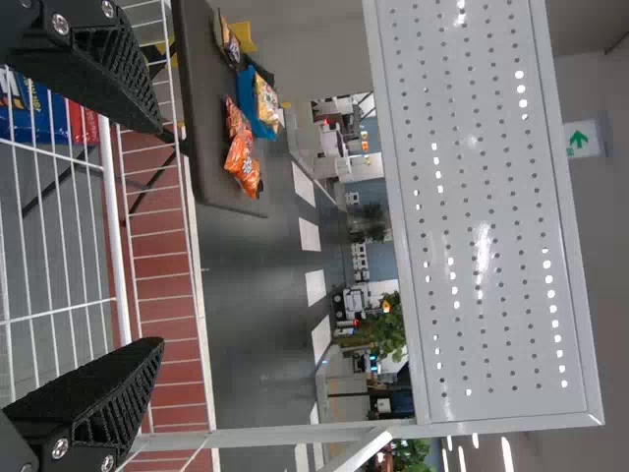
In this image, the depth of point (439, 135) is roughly 42 cm.
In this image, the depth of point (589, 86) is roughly 218 cm.
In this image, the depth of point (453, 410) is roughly 41 cm.
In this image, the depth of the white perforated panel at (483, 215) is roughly 41 cm.
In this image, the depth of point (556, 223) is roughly 40 cm.
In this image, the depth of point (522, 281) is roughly 41 cm.
